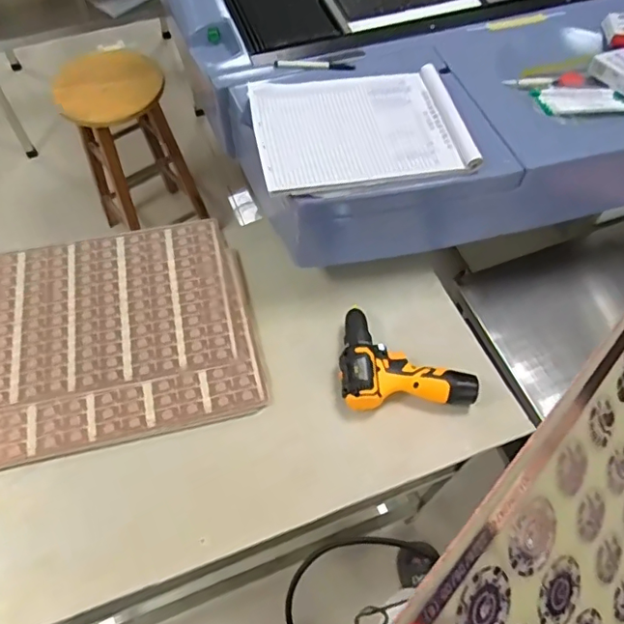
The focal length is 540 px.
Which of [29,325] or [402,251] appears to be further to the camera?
[402,251]

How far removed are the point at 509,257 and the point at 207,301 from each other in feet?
2.235

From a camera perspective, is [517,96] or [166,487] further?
[517,96]

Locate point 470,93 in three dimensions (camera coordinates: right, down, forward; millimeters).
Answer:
(250, -345, 850)

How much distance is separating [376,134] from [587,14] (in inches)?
18.70

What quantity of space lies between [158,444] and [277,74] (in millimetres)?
601

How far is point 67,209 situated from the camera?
189.9cm

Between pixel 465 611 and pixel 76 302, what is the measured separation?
2.944 ft

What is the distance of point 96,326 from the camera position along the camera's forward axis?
34.33 inches

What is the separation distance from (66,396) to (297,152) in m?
0.501

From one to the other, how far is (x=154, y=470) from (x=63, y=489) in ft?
0.403

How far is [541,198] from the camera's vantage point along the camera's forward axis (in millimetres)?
1085

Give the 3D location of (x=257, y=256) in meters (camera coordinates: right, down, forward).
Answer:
(-0.097, -0.099, 0.956)

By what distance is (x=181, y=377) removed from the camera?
0.831m

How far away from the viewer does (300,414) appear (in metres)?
0.805

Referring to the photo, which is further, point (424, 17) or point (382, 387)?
point (424, 17)

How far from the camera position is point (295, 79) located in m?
0.851

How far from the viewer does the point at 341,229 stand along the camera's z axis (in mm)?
946

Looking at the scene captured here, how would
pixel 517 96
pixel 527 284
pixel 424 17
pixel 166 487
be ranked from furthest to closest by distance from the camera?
pixel 527 284
pixel 424 17
pixel 517 96
pixel 166 487

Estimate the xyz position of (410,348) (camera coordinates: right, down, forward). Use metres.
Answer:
(0.159, 0.059, 0.872)

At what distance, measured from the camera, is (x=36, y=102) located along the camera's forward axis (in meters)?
2.404

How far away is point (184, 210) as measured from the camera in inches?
77.90

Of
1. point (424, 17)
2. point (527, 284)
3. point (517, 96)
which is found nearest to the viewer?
point (517, 96)
